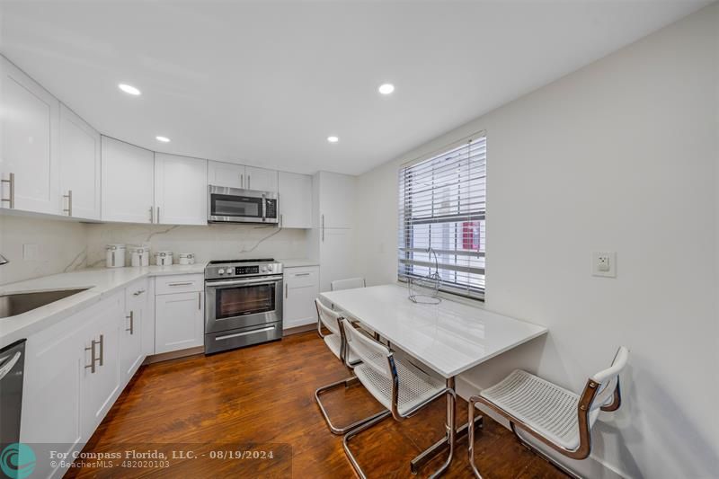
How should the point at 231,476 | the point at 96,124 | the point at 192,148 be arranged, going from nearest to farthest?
the point at 231,476
the point at 96,124
the point at 192,148

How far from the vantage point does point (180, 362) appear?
8.05 ft

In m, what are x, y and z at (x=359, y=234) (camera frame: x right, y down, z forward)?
(0.01, -0.08, 3.48)

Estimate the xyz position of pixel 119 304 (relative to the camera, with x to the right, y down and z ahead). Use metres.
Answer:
(-1.82, 0.49, 1.81)

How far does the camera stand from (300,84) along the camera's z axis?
58.3 inches

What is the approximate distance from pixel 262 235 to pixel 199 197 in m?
0.93

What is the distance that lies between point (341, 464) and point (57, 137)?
283cm

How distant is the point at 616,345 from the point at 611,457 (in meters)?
0.57

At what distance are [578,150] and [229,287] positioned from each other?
319 centimetres

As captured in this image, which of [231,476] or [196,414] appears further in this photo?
[196,414]

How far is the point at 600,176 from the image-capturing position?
4.13ft

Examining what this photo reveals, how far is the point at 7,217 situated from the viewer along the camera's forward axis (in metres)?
1.66

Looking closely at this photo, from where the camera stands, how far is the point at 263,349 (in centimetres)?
276

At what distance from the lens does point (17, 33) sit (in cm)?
111

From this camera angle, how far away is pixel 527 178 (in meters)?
1.58

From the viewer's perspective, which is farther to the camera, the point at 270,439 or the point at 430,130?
the point at 430,130

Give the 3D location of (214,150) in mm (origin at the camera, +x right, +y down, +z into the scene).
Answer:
(-1571, -963, 2578)

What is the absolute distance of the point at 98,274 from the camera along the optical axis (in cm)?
213

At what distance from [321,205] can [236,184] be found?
1.10 meters

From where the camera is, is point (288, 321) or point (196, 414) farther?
point (288, 321)

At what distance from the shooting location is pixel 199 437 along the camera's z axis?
1.54m

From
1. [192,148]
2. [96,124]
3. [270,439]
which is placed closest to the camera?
[270,439]

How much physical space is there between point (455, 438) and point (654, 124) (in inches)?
75.4
